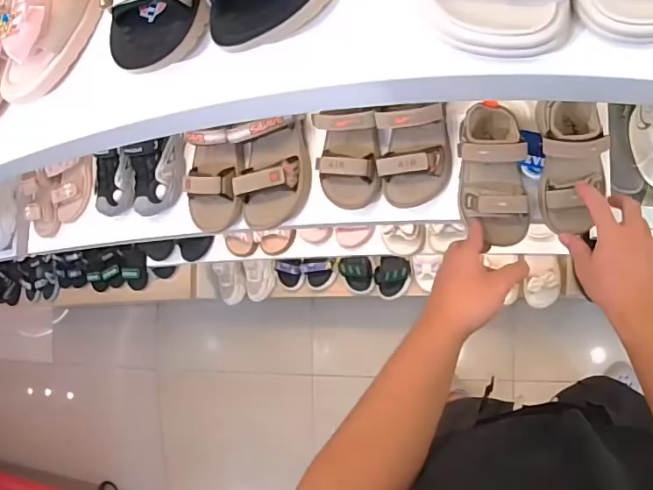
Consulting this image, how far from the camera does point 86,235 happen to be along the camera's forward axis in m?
0.877

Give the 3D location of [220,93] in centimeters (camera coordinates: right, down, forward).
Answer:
(-6.3, -8.6, 29.4)

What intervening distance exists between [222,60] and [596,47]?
197 mm

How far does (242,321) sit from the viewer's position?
168.6cm

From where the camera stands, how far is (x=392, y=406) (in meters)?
0.436

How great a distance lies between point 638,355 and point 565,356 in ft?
3.284

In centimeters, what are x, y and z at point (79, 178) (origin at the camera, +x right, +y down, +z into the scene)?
(-42.9, -12.8, 85.4)

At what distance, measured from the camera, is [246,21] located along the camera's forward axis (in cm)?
26.5

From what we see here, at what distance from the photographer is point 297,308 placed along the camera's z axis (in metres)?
1.589

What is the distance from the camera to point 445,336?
0.475 meters

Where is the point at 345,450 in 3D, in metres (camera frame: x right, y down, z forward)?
(0.011, 0.168, 0.423)

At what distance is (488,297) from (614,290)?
130 mm

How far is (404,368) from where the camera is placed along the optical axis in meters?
0.461

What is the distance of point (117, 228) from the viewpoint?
85.3 centimetres

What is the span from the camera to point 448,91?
0.262 m
